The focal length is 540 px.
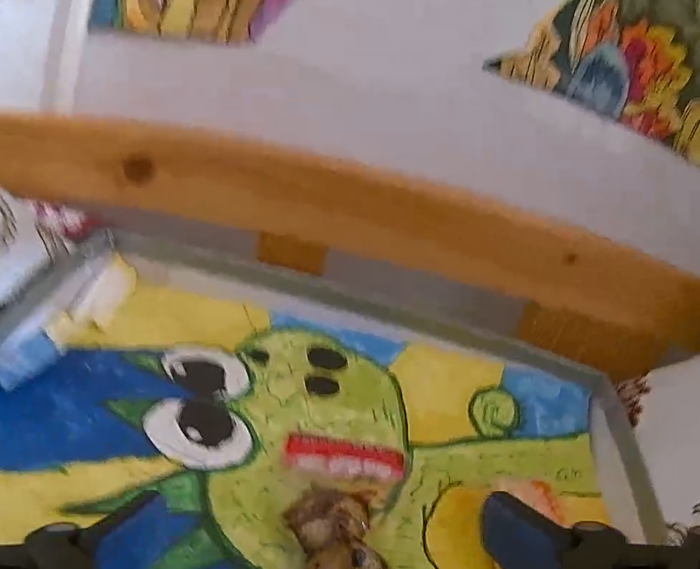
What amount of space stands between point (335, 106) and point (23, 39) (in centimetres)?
26.0

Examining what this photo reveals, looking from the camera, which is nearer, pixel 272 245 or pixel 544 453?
pixel 544 453

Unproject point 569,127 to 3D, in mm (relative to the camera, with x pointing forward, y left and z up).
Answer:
(373, -167, 124)

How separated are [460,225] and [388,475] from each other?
0.537 feet

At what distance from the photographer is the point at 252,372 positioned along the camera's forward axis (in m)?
0.30

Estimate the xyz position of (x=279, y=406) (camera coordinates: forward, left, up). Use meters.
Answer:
(0.280, 0.038, -0.065)

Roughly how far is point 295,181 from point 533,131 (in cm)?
18.6

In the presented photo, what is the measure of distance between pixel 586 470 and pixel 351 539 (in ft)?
0.58

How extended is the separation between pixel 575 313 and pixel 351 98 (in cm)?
21.7

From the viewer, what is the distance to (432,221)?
0.33 metres

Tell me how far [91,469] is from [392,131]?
0.29 m

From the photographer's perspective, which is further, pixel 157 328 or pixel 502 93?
pixel 502 93

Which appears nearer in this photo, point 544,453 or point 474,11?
point 544,453

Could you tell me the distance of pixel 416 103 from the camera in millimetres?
370

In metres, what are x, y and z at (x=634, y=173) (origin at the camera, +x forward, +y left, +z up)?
(0.383, -0.229, 0.098)

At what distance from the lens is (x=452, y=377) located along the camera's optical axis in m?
0.33

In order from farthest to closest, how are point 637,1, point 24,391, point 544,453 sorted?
point 637,1, point 544,453, point 24,391

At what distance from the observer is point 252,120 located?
0.37 metres

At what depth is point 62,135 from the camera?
30.6 centimetres

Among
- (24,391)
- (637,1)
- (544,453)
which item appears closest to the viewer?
(24,391)

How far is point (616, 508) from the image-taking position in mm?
258

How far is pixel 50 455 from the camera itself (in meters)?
0.21

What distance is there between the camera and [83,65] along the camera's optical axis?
35.0 cm
